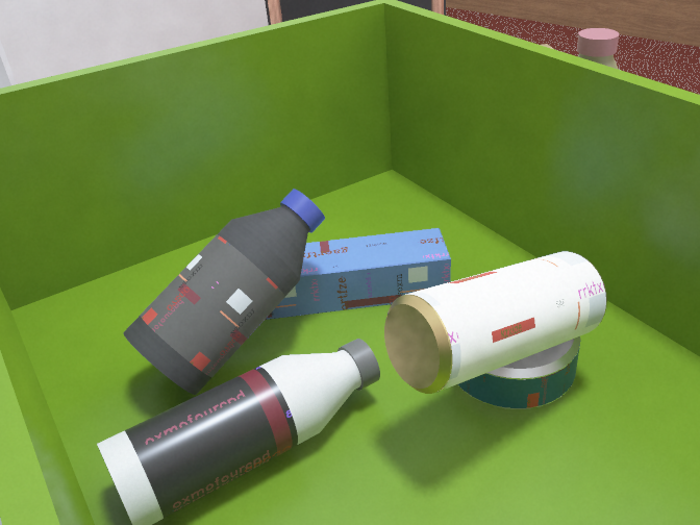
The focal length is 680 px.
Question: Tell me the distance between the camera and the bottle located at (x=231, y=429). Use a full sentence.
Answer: The bottle located at (x=231, y=429) is at a depth of 37.6 cm.

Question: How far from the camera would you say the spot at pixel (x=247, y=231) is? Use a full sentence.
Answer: Seen from the camera, the spot at pixel (x=247, y=231) lies at a depth of 44.1 cm.

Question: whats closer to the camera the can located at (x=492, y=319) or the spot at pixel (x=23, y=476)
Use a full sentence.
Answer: When the can located at (x=492, y=319) and the spot at pixel (x=23, y=476) are compared by distance to the camera, the closer is the spot at pixel (x=23, y=476).

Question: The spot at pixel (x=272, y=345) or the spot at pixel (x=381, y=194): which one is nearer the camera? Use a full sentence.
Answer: Out of the spot at pixel (x=272, y=345) and the spot at pixel (x=381, y=194), closest to the camera is the spot at pixel (x=272, y=345).

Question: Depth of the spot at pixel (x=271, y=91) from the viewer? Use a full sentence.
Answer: Along the camera's viewing axis, the spot at pixel (x=271, y=91) is 59.4 cm out.

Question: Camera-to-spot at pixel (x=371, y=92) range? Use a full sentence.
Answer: The spot at pixel (x=371, y=92) has a depth from the camera of 65.1 cm.

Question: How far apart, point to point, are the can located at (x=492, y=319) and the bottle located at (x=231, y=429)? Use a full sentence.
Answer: A straight line from the can located at (x=492, y=319) to the bottle located at (x=231, y=429) would be 15.3 cm long.

